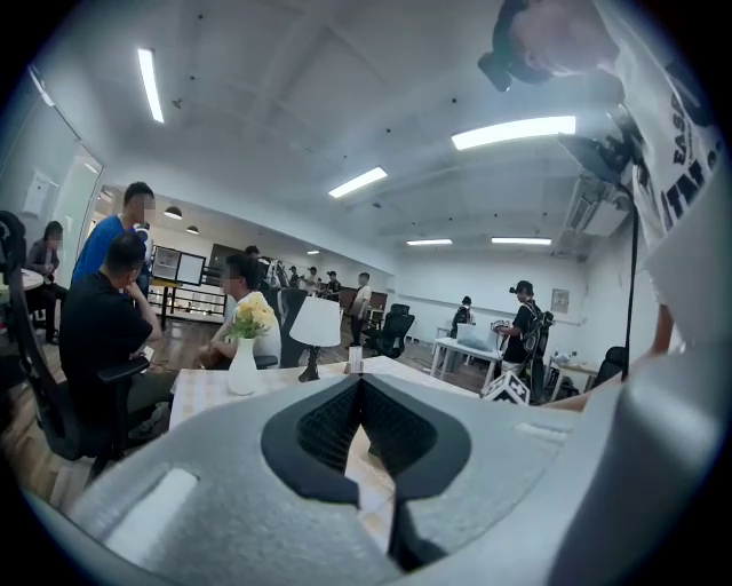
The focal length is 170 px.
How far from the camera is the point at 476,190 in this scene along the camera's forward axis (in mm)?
2682

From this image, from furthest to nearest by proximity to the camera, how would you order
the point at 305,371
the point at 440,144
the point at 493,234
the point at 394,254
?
the point at 394,254
the point at 493,234
the point at 440,144
the point at 305,371

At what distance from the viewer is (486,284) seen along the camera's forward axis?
13.517ft

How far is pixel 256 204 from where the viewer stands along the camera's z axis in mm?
2961

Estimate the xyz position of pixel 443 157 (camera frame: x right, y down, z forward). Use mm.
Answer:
(1321, -2184, 2264)

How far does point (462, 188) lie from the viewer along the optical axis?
9.046ft

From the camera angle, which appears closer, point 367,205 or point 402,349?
point 402,349

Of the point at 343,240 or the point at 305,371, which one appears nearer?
the point at 305,371

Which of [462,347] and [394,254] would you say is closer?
[462,347]

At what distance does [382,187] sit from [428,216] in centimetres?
142.8

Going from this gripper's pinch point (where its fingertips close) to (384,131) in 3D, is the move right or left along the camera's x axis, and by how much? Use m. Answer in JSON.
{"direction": "right", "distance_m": 0.337}

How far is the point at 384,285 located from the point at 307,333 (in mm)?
5871

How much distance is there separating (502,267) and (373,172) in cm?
416.6

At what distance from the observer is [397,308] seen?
8.287 ft

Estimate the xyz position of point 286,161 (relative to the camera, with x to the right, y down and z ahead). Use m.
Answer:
(-1.587, -2.702, 2.961)

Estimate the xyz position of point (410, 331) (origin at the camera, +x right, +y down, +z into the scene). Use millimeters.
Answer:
(1561, 1336, 5475)

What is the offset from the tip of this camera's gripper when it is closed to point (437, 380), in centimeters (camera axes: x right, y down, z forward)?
(45.3, 49.9, 83.4)

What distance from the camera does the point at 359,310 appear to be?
134.33 inches

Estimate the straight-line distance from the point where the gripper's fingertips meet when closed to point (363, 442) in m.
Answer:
0.479

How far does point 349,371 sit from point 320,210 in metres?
4.038

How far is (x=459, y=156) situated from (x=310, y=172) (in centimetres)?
290.9

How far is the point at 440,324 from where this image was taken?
481.0cm

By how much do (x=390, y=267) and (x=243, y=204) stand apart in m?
4.674

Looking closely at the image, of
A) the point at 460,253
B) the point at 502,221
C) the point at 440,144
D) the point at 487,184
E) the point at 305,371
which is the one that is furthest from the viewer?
the point at 460,253

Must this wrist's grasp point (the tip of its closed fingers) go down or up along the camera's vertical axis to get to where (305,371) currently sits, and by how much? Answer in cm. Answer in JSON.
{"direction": "down", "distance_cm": 30.0}

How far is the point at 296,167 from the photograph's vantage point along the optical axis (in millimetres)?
3120

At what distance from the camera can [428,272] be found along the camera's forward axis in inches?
210.68
